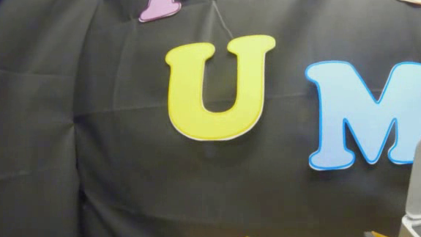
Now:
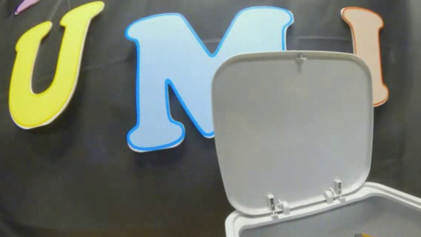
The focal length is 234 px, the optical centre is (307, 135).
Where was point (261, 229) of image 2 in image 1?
[418, 230]
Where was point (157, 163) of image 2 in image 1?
[324, 178]
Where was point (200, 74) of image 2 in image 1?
[369, 117]
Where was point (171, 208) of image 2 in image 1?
[333, 212]
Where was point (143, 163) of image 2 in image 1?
[314, 178]
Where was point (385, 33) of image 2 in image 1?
out of view
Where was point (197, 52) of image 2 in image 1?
[366, 98]
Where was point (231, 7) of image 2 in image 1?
[386, 60]
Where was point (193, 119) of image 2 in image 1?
[362, 150]
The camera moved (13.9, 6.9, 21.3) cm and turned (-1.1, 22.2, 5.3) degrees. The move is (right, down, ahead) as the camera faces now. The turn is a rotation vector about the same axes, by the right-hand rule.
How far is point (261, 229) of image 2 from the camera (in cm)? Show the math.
In image 1: (418, 230)
Lens distortion: too large to triangulate
Depth: about 27.9 cm
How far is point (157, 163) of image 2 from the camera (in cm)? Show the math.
In image 1: (324, 178)
Lens distortion: too large to triangulate
Depth: about 40.7 cm
